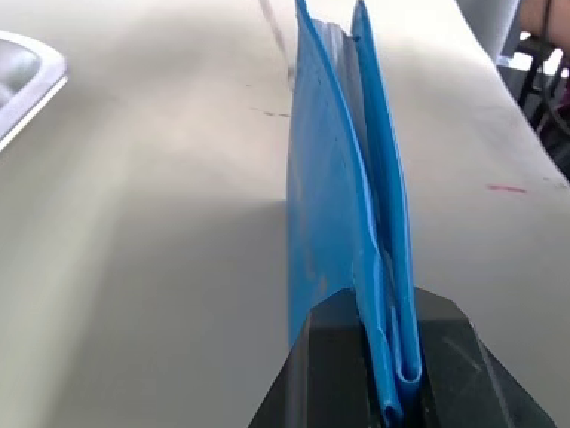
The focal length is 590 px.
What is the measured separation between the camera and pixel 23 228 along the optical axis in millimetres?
211

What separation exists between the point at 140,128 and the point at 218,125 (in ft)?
0.127

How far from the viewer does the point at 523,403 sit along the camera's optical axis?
63 millimetres

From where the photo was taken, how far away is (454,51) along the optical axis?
0.466m

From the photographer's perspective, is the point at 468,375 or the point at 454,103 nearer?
the point at 468,375

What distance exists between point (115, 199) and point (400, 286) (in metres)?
0.178

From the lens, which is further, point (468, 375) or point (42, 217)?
point (42, 217)

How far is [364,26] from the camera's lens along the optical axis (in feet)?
0.423

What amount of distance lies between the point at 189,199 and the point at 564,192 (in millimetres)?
186

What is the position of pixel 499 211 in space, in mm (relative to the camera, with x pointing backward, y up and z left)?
(-271, 1, -102)

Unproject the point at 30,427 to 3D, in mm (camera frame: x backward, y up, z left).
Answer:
(-148, -54, 64)

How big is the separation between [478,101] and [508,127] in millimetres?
37

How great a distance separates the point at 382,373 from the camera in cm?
6.6

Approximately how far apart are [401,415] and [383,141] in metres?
0.049

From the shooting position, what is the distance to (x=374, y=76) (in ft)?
0.373

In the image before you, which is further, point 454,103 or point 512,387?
point 454,103

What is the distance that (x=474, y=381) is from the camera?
0.064 meters

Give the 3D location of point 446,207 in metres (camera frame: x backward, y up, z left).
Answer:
(-0.268, 0.003, -0.075)

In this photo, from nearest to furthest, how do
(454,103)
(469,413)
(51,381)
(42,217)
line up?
(469,413) → (51,381) → (42,217) → (454,103)

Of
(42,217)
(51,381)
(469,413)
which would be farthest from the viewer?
(42,217)

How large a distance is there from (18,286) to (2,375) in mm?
36

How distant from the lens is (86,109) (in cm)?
29.2

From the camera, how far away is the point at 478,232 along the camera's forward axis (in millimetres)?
255
